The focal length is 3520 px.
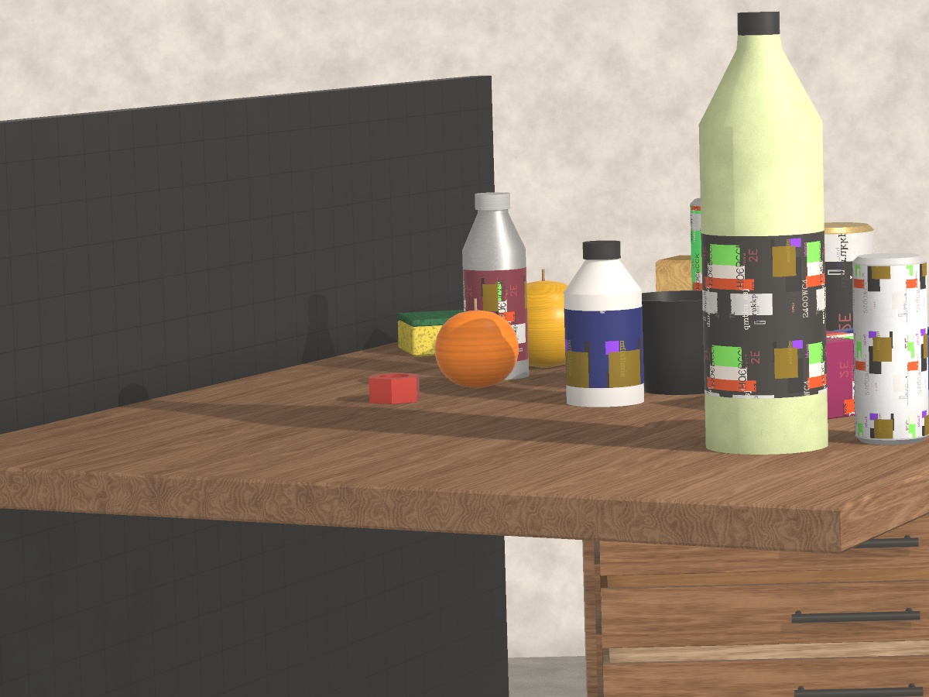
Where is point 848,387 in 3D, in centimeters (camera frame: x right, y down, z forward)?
(29.2, 3.0, 267.9)

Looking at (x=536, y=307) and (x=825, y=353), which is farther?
(x=536, y=307)

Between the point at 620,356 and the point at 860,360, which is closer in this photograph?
the point at 860,360

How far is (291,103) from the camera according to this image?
10.203 feet

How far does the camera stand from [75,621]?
282.3 cm

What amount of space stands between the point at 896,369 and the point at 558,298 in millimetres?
564

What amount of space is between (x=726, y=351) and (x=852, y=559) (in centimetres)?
181.2

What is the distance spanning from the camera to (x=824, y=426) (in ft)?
8.258

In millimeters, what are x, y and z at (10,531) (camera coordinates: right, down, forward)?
(-353, 142, 2739)

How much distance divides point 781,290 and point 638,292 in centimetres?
31.8

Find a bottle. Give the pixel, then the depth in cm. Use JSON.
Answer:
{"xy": [498, 270], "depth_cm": 296.7}

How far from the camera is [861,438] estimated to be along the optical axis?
8.314 feet

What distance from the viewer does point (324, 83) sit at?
556.0 cm

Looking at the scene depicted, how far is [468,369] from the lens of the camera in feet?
9.507

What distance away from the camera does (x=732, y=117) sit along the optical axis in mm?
2478

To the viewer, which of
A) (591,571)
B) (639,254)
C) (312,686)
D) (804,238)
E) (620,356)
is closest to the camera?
(804,238)

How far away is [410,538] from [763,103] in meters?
0.961

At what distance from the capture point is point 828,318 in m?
2.953
